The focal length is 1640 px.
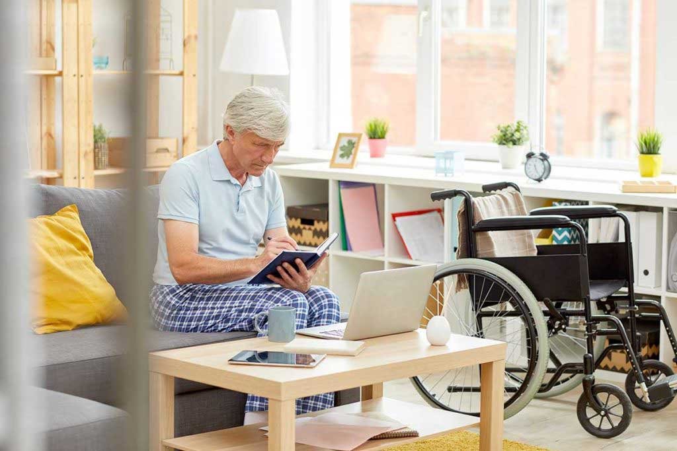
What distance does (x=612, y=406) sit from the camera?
15.9 feet

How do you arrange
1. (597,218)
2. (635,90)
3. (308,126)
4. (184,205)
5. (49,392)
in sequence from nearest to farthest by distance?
(49,392)
(184,205)
(597,218)
(635,90)
(308,126)

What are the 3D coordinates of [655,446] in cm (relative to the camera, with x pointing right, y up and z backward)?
(91, -64, -470)

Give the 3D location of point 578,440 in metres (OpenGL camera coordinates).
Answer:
(0.71, -0.64, -4.83)

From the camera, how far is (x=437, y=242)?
667 cm

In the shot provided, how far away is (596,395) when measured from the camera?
4.82 m

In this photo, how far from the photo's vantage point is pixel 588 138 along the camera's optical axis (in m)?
7.22

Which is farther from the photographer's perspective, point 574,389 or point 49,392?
point 574,389

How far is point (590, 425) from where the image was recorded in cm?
487

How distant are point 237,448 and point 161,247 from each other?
1.15 m

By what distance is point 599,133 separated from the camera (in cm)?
714

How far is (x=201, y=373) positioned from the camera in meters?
3.49

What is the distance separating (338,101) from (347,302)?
62.7 inches

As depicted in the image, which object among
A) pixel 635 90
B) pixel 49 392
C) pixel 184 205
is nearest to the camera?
pixel 49 392

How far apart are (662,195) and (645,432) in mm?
884

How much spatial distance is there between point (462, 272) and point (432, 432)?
1126mm

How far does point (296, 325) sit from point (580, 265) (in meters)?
0.90

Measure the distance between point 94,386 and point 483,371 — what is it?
3.26ft

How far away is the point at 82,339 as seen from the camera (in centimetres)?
434

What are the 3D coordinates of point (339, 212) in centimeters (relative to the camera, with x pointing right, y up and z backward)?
(0, 5, -696)

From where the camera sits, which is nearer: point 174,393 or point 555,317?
point 174,393

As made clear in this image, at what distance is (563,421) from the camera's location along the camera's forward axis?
5.19 metres

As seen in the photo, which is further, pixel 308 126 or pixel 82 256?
pixel 308 126
